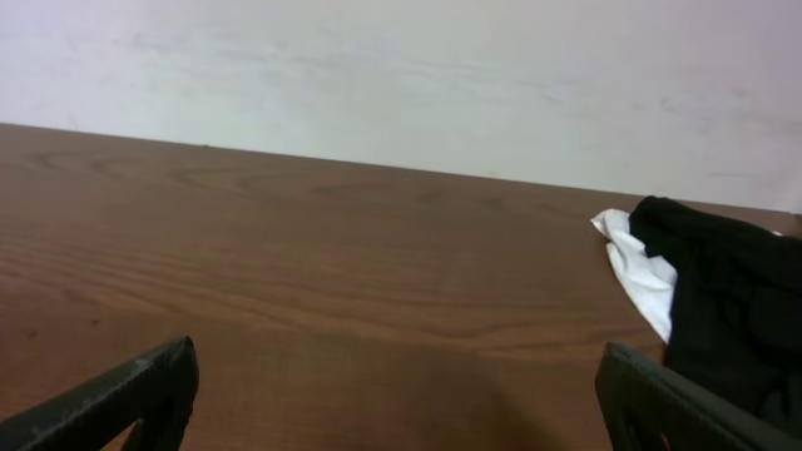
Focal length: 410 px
How far do the arm's fingertips sit from the black garment at <733, 351>?
A. 64 cm B. 115 cm C. 36 cm D. 20 cm
Answer: C
